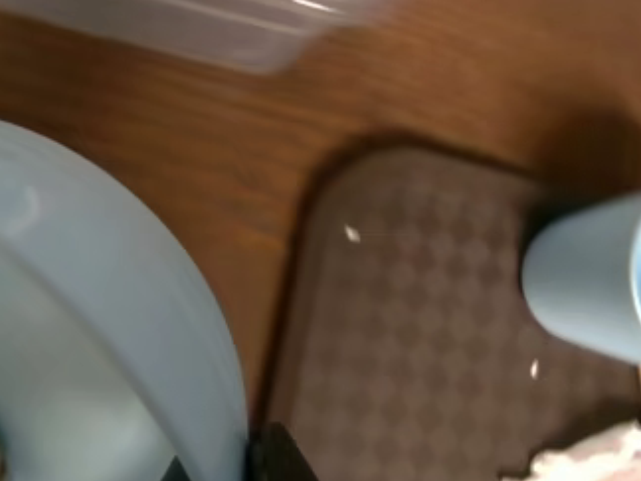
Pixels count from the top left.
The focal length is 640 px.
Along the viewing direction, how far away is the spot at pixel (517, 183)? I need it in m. 0.33 m
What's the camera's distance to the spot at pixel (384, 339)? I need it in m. 0.31 m
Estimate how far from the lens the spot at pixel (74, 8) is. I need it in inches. 10 in
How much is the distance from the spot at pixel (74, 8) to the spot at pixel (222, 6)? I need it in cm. 8 cm
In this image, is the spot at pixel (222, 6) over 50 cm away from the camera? no
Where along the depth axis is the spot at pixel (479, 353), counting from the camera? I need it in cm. 32 cm
